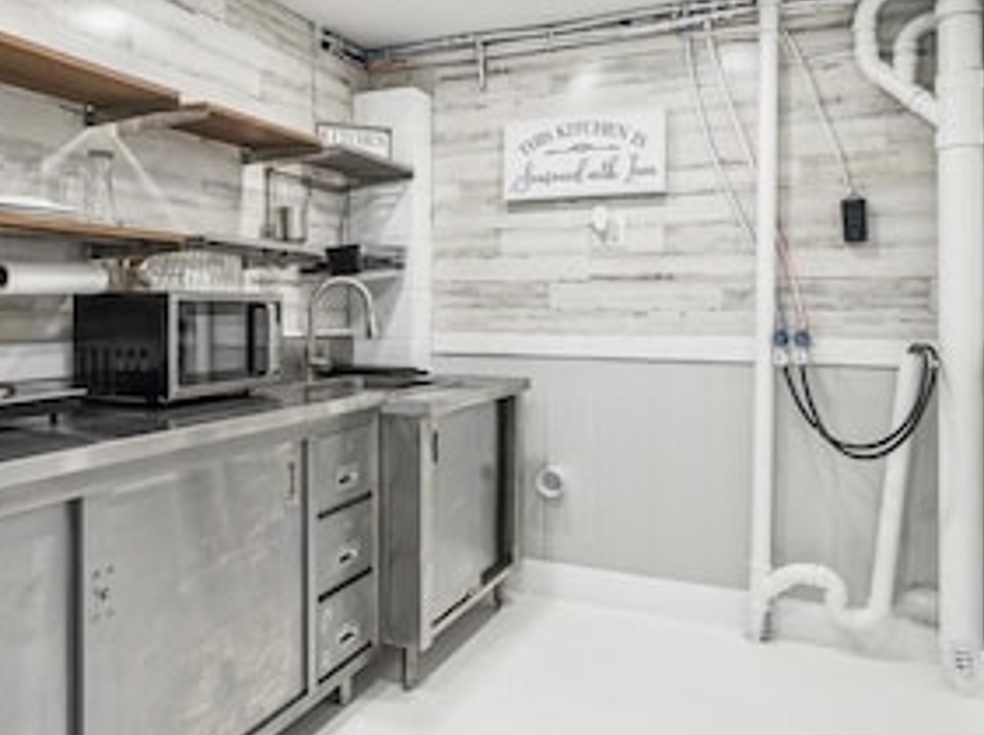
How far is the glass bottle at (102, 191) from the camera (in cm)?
264.5
